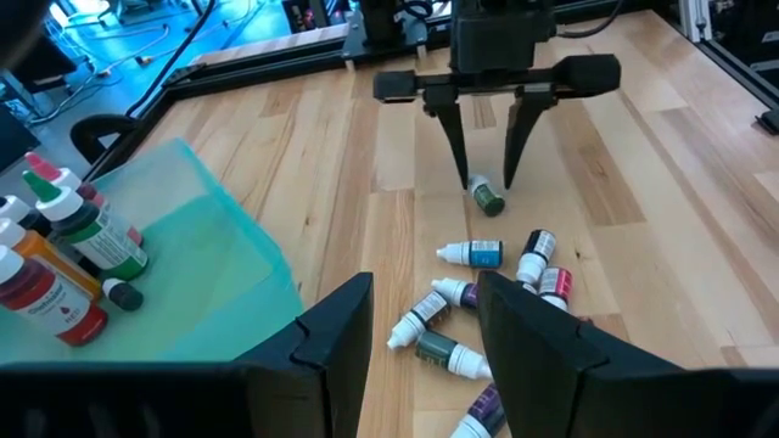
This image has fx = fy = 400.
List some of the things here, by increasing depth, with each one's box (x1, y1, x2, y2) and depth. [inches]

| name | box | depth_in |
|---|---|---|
| red paint bottle | [538, 266, 573, 311] | 9.9 |
| purple paint bottle | [431, 277, 477, 310] | 10.5 |
| blue paint bottle | [437, 241, 503, 269] | 11.1 |
| red paint bottle | [0, 246, 108, 347] | 11.6 |
| dark green paint bottle | [23, 172, 147, 280] | 12.6 |
| pink capped bottle | [24, 152, 142, 246] | 13.0 |
| teal plastic bin | [0, 140, 303, 363] | 13.4 |

